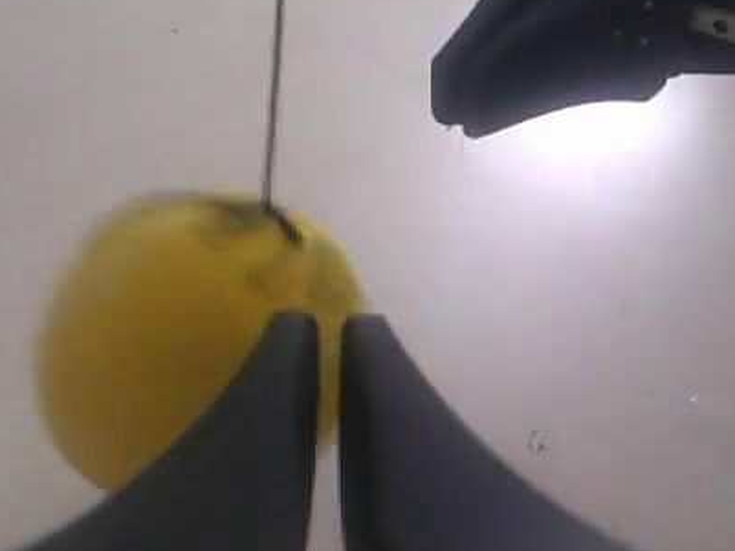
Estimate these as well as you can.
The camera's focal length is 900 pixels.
Q1. Measure how much further back the point at x=710, y=513 is relative to the point at x=530, y=54. Give it in mm. A rough figure will do.
A1. 125

Q2. distance camera the point at x=724, y=174
Give it in mm. A rough figure will do.
A2. 582

Q3. Kindly provide the distance between the point at x=574, y=277 and the point at x=710, y=513. Give it in mm. A rough figure will do.
A3. 138

Q4. Based on this photo, what's the distance between the point at x=15, y=224 and the point at x=219, y=500? Give it in mm. A rough figure will do.
A4. 388

Q5. Can you estimate how far the point at x=530, y=54 is from the point at x=724, y=174? Give it in mm. A rough figure will do.
A5. 372

Q6. Quick sanity check: the point at x=574, y=277 more than 240 millimetres out from the camera? Write 1 for yes and 0 for no.
A6. 1

